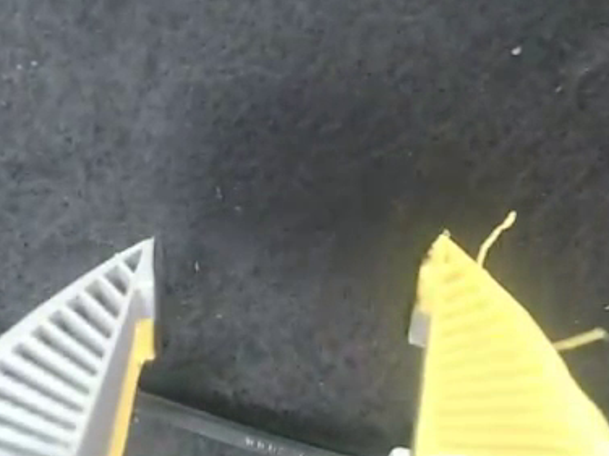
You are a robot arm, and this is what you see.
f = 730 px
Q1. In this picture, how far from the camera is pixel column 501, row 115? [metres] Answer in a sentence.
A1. In camera coordinates, pixel column 501, row 115 has a depth of 0.134 metres.

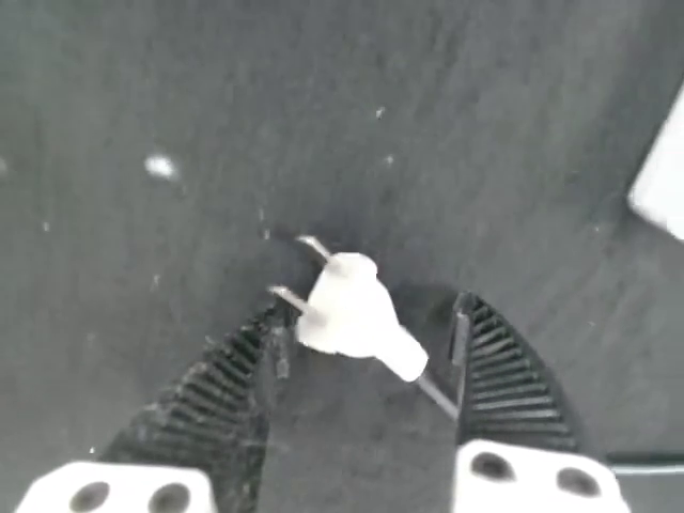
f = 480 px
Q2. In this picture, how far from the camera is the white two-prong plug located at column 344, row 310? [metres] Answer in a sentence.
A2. In camera coordinates, the white two-prong plug located at column 344, row 310 has a depth of 0.115 metres.

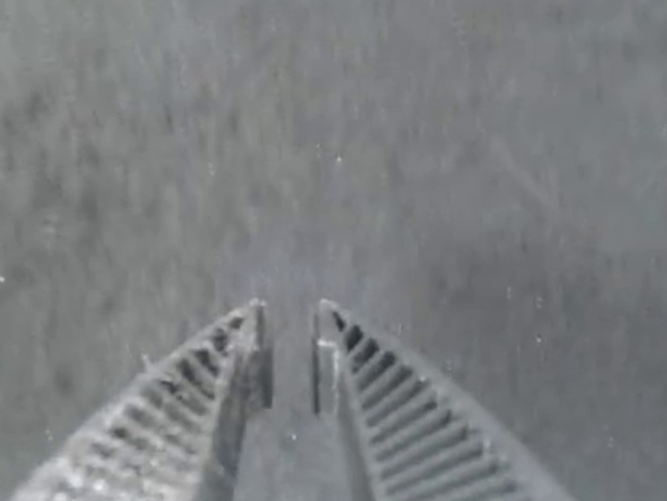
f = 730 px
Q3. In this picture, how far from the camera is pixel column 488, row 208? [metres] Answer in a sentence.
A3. In camera coordinates, pixel column 488, row 208 has a depth of 0.172 metres.

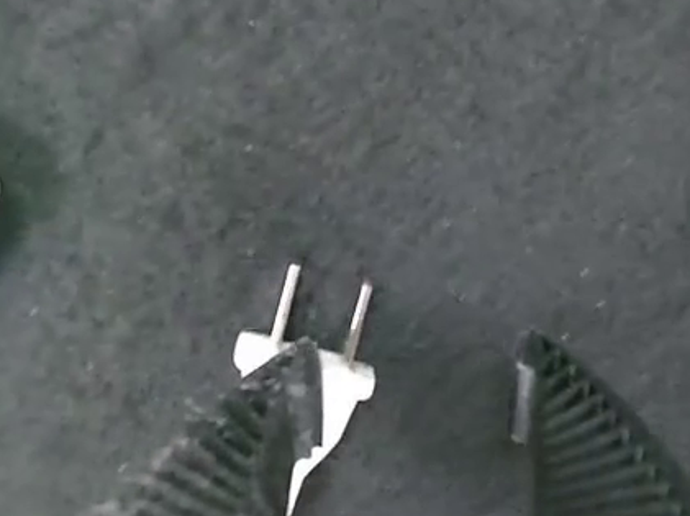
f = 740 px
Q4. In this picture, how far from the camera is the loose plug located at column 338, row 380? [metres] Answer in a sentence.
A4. In camera coordinates, the loose plug located at column 338, row 380 has a depth of 0.126 metres.

